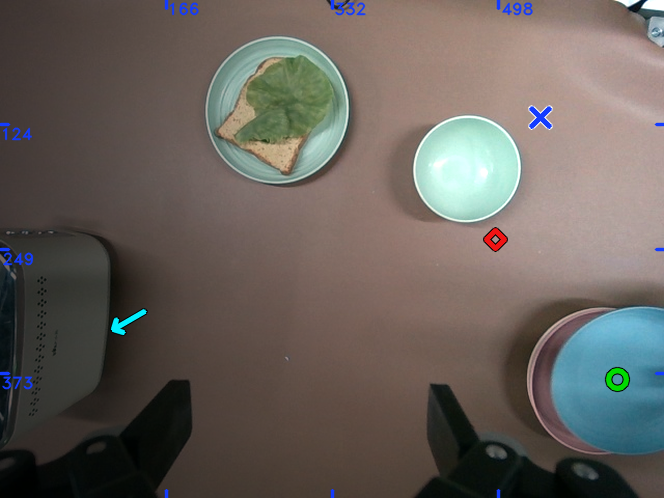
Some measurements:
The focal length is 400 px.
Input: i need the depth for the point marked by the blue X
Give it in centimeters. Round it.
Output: 55 centimetres.
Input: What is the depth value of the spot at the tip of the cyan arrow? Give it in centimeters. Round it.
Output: 61 centimetres.
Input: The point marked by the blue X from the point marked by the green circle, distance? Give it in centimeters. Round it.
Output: 35 centimetres.
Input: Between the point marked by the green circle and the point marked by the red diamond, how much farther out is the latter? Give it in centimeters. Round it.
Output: 9 centimetres.
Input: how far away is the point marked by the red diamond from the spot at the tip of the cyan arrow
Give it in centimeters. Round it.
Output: 58 centimetres.
